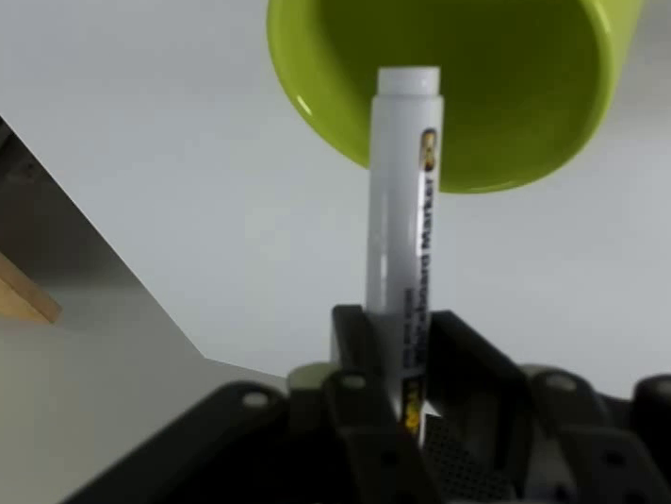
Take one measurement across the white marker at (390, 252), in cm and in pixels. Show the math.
Real span ≈ 1.4 cm
Opposite edges: (366, 251), (430, 255)
Span in the image = sqrt((430 - 366)^2 + (255 - 251)^2) = 64 px
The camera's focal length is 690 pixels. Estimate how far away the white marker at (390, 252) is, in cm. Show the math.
Depth = focal length * real span / span in the image = 690 * 1.4 / 64 = 15.1 cm
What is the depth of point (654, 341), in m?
0.374
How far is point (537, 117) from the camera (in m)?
0.190
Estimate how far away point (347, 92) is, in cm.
20.6
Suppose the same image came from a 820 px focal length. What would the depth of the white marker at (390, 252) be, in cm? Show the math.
Depth = focal length * real span / span in the image = 820 * 1.4 / 64 = 17.9 cm
